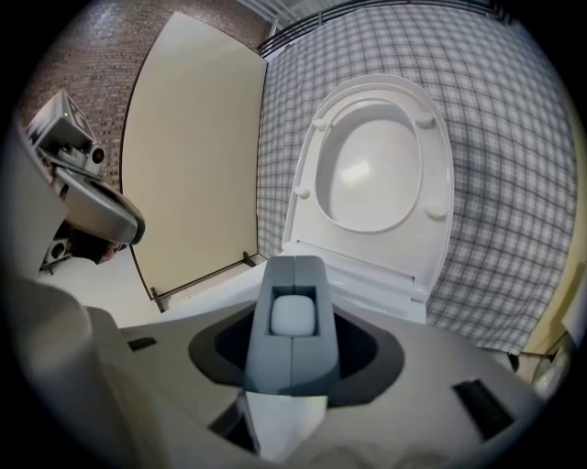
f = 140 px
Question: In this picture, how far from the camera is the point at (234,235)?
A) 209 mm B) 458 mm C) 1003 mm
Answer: C)

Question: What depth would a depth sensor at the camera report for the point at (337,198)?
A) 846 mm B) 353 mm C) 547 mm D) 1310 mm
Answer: B)

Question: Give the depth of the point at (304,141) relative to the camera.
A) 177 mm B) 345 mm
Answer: B)

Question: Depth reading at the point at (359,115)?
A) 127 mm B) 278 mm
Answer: B)

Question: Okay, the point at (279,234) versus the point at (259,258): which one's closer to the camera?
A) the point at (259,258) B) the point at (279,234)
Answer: B)

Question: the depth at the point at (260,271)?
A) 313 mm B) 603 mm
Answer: A)

